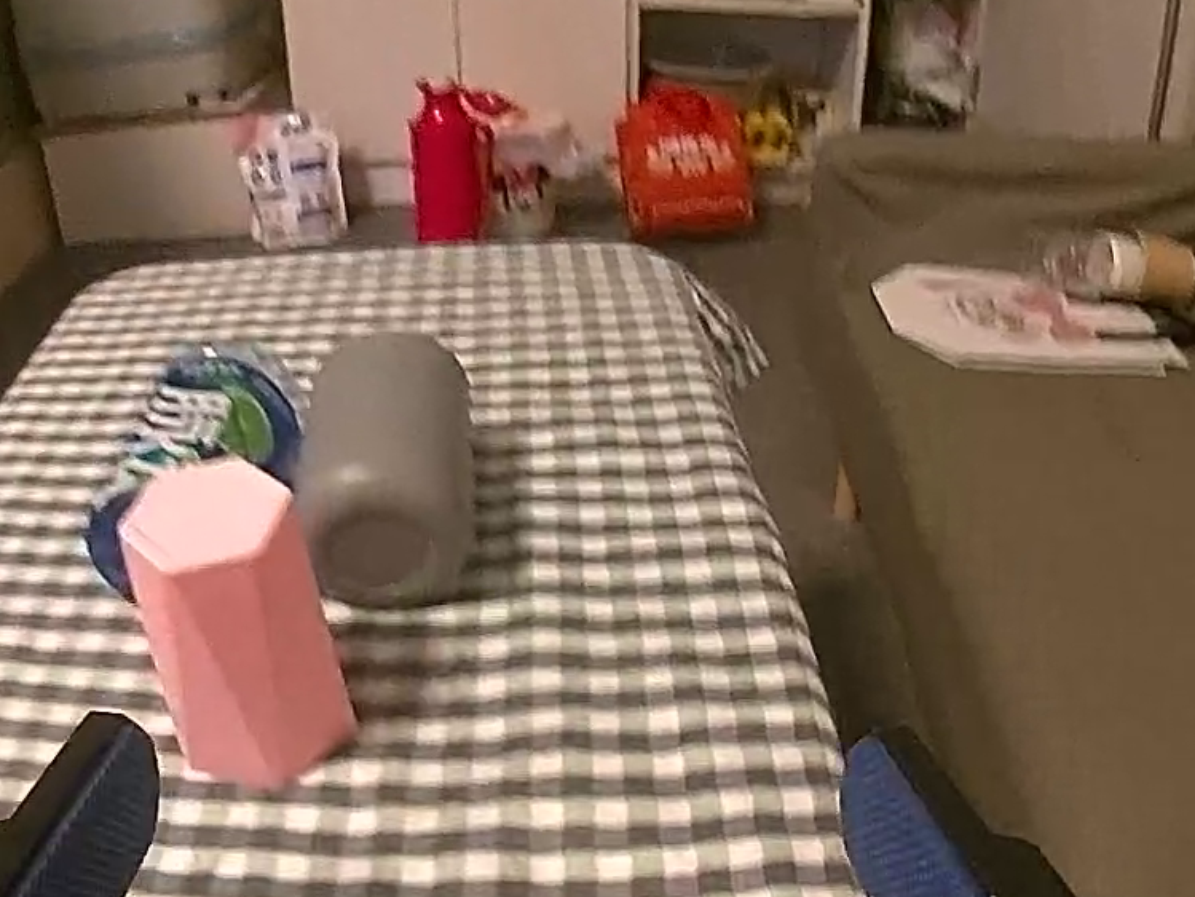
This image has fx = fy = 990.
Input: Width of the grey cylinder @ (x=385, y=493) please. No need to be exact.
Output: about 6 centimeters
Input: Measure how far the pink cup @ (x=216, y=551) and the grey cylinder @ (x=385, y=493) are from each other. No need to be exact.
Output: about 9 centimeters
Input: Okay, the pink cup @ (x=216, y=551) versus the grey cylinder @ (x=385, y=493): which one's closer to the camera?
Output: the pink cup
